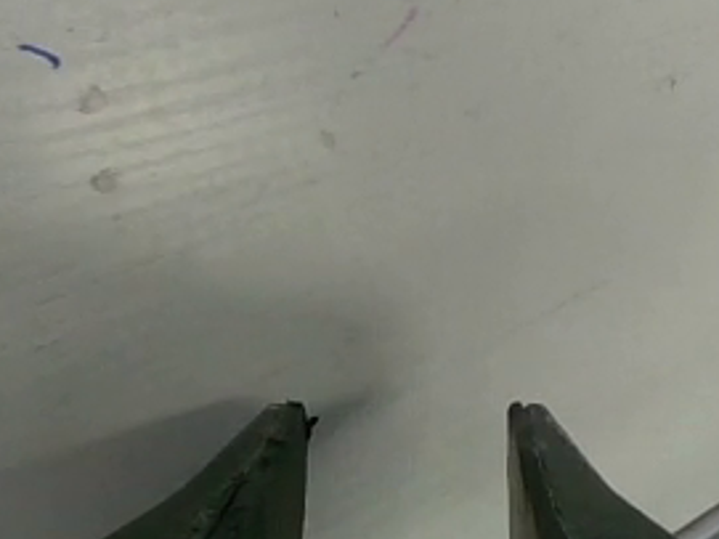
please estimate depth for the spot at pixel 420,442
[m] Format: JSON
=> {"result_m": 0.176}
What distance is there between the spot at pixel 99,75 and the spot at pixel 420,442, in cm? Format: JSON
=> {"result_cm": 8.0}
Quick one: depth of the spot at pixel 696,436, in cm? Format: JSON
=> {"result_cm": 21.4}
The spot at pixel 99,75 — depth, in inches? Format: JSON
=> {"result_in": 5.4}
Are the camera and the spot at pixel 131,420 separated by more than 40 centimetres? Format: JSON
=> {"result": false}
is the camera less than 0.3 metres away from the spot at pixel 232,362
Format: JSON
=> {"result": true}
